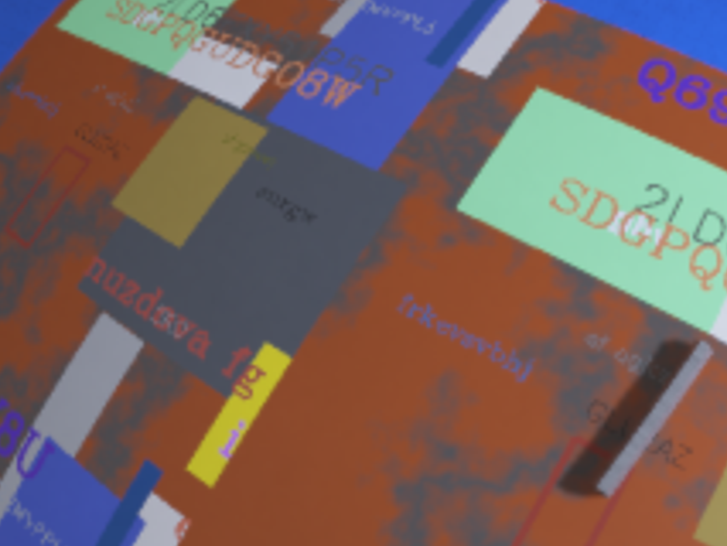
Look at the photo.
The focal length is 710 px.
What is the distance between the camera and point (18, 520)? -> Around 12.1 inches.
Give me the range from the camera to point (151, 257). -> Around 13.6 inches.
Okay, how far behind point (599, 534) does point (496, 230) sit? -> Around 2.4 inches.
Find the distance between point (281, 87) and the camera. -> Around 14.6 inches.
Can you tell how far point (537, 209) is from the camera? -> Around 12.2 inches.
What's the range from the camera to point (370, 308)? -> Around 12.1 inches.
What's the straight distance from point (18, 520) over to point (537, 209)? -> Around 11.4 inches.
